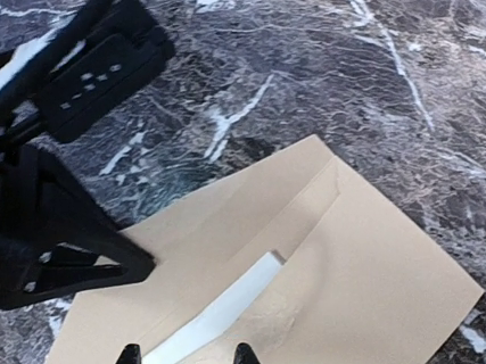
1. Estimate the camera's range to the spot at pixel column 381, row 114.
It's roughly 22.1 centimeters from the lens.
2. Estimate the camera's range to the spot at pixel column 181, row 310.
It's roughly 19.5 centimeters from the lens.
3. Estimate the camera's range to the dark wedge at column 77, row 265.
It's roughly 17.7 centimeters from the lens.
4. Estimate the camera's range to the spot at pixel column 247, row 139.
It's roughly 23.3 centimeters from the lens.
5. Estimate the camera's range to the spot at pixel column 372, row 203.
It's roughly 20.0 centimeters from the lens.
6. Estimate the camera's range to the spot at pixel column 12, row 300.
It's roughly 14.7 centimeters from the lens.
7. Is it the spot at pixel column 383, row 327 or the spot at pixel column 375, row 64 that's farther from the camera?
The spot at pixel column 375, row 64 is further away.
